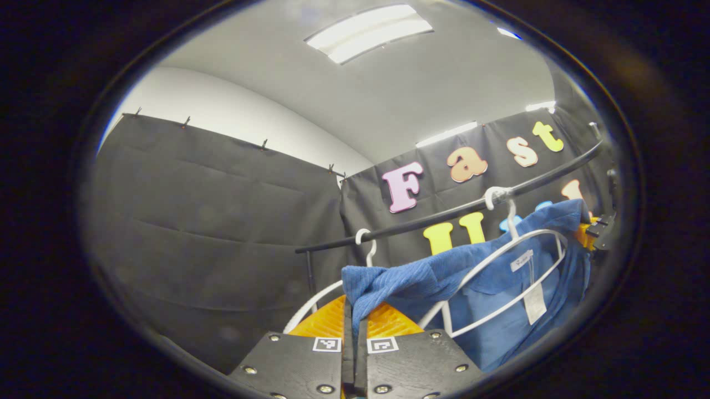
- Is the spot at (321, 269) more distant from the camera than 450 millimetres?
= yes
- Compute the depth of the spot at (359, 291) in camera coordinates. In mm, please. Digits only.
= 114
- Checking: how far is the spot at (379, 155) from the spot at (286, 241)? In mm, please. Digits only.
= 2530
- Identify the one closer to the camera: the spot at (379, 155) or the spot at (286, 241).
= spot at (286, 241)
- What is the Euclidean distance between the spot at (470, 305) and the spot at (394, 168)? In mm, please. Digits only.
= 1089
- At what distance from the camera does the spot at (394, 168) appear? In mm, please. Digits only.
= 1138
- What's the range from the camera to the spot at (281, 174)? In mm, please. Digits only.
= 1043
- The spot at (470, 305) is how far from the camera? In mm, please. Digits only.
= 124
